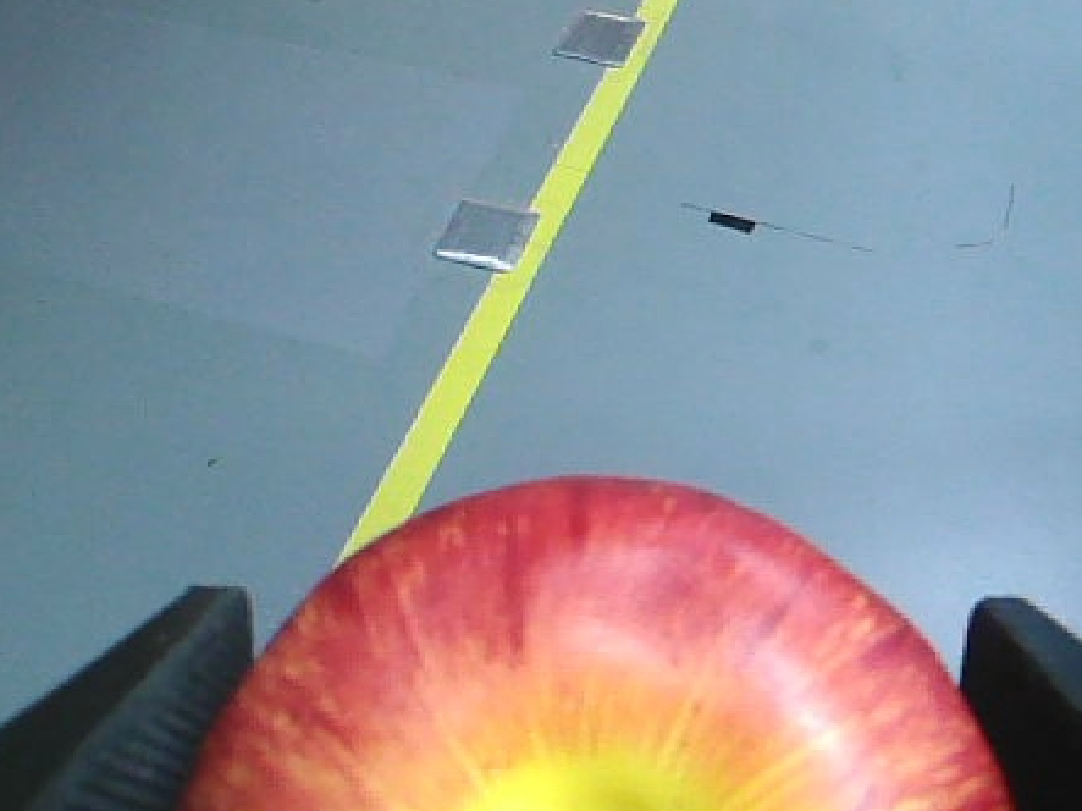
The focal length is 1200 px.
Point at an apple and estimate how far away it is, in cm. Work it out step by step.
Position in the image: (587, 741)
Edges: (206, 740), (983, 740)
Span in the image = 983 - 206 = 777 px
Real span: about 6.6 cm
Distance = focal length * real span / span in the image = 1200 * 6.6 / 777 = 10.2 cm
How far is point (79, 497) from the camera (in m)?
1.434
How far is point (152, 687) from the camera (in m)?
0.102
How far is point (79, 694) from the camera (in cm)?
10.3
